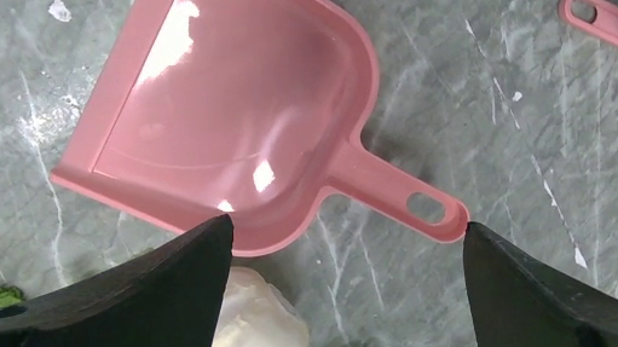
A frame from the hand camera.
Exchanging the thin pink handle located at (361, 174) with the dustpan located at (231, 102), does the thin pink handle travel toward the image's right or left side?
left

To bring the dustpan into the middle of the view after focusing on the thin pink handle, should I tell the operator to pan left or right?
left

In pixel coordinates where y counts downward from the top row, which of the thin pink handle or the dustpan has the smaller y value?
the dustpan

